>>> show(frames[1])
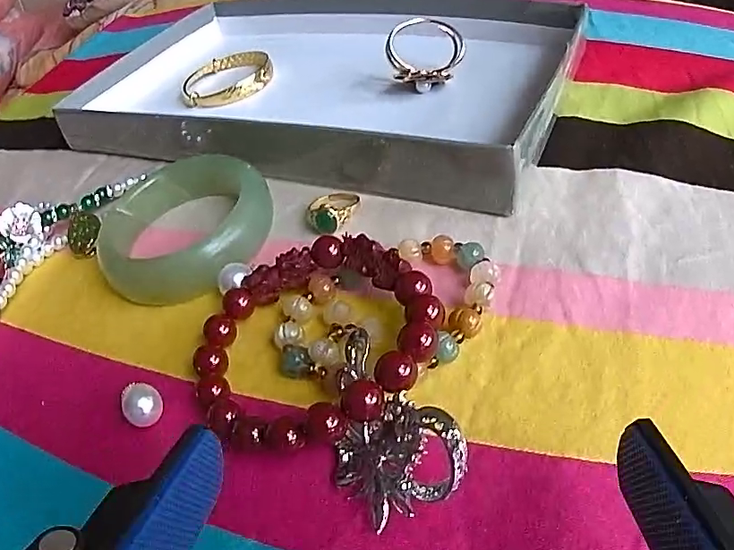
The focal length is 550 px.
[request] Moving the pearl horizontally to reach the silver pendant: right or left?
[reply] right
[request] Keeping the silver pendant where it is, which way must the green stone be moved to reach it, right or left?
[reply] right
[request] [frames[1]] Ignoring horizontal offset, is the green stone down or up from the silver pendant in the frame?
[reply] up
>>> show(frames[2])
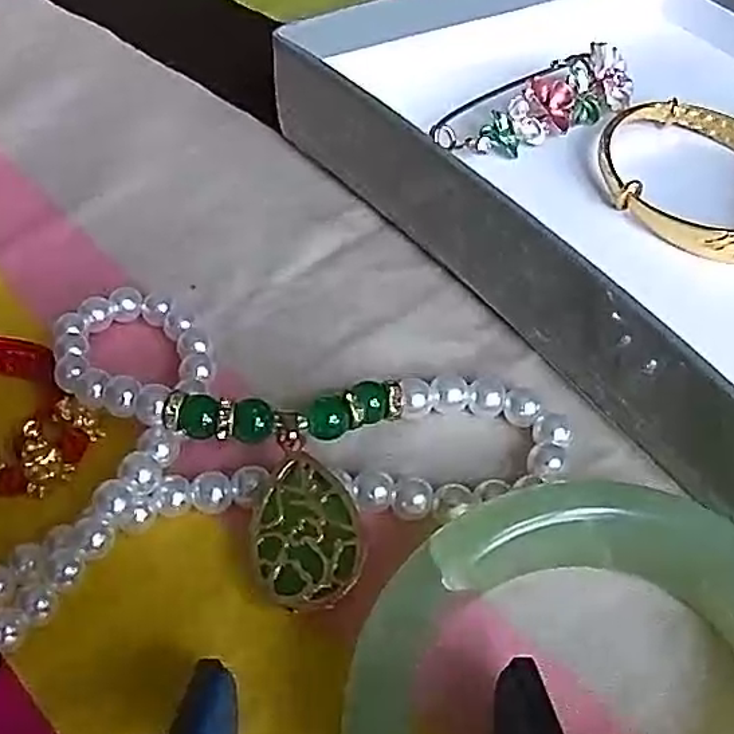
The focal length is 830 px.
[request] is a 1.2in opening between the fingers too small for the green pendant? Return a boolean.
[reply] False
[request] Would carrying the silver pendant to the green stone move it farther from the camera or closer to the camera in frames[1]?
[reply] farther
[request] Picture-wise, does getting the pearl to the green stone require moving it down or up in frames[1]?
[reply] up
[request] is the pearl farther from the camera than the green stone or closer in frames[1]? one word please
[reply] closer
